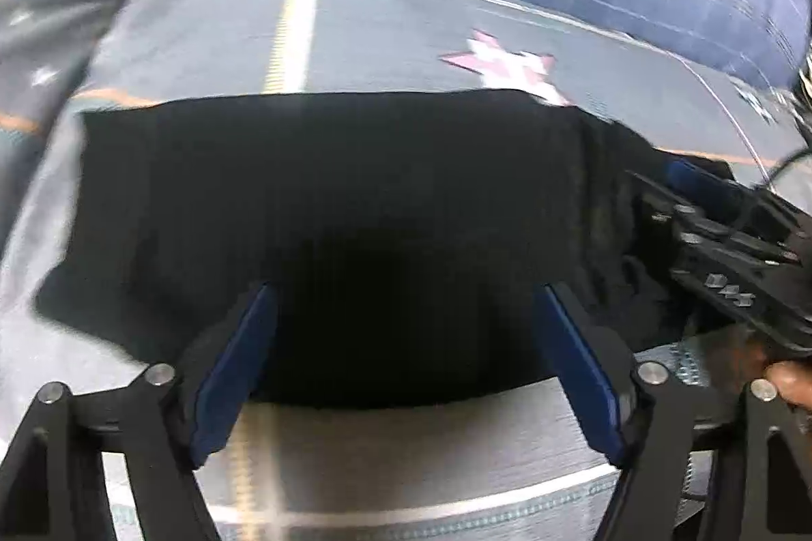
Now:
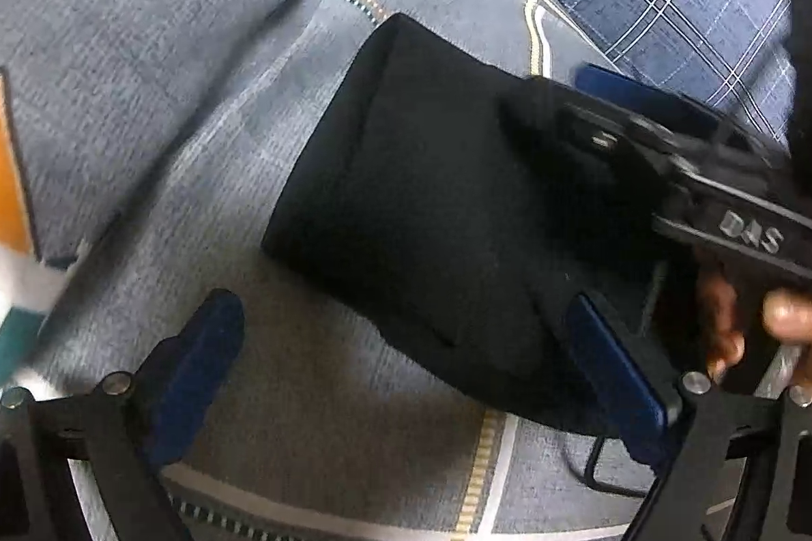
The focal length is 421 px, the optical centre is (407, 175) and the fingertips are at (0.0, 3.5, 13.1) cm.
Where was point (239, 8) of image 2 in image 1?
out of view
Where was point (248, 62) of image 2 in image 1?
[23, 196]
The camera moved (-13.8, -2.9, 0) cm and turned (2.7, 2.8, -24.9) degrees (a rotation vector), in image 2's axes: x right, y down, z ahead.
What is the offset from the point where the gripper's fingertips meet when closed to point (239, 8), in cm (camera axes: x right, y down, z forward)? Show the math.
In image 1: out of view, so can't triangulate
Depth ≈ 12.3 cm
Right of the camera ≈ -5.5 cm
Down from the camera ≈ -5.5 cm
Offset = (right, down, depth) - fingertips = (-5.5, -5.5, 12.3) - (0.0, 3.5, 13.1) = (-5.5, -9.0, -0.8) cm
Would closing now pinch that exact spot? no
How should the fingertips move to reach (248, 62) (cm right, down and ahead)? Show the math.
In image 1: (23, 196)
Lens distortion: too large to triangulate
Depth ≈ 14.2 cm
Right of the camera ≈ -5.8 cm
Down from the camera ≈ -4.1 cm
Offset = (right, down, depth) - fingertips = (-5.8, -4.1, 14.2) - (0.0, 3.5, 13.1) = (-5.8, -7.6, 1.1) cm
Would closing now pinch that exact spot? no
